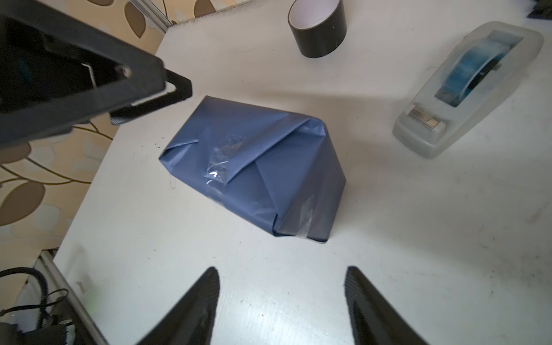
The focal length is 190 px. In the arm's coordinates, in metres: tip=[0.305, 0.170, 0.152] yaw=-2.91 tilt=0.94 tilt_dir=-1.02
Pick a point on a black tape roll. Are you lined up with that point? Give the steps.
Black tape roll: at (323, 26)
Where the gripper would land if lowered straight down: (332, 265)
Gap right in the picture ≈ 0.028 m, after correcting for the viewing angle (in raw pixels, the point is left of the landing spot)
Gap up in the picture ≈ 0.288 m
Picture right, in the arm's axes = (cos(yaw), sin(yaw)) = (cos(-2.91), sin(-2.91)) = (-0.973, -0.230)
Picture up, in the arm's axes = (-sin(yaw), cos(yaw)) = (0.230, -0.973)
Move = gap right × picture right + gap up × picture up = 0.028 × (-0.973, -0.230) + 0.288 × (0.230, -0.973) = (0.039, -0.287) m
Target = tip + move = (0.305, 0.170) + (0.039, -0.287) = (0.344, -0.117) m
Length of the move = √(0.039² + (-0.287)²) = 0.290 m
Lined up (within 0.02 m)? 0.290 ≥ 0.02, so no
